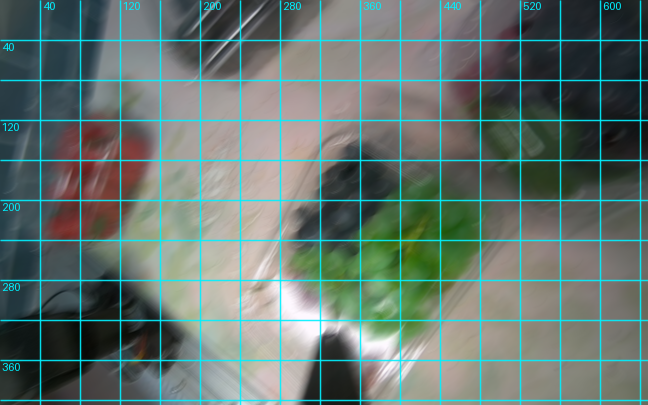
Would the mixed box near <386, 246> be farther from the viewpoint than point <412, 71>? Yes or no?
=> no
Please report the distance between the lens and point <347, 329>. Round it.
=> 7 inches
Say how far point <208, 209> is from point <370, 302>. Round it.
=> 10 inches
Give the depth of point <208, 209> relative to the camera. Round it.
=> 13 inches
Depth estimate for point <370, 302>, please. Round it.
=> 7 inches
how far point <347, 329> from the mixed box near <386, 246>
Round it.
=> 3 inches
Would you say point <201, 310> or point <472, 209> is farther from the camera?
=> point <201, 310>
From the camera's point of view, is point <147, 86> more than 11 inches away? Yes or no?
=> yes
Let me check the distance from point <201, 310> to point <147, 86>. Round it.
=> 14 inches
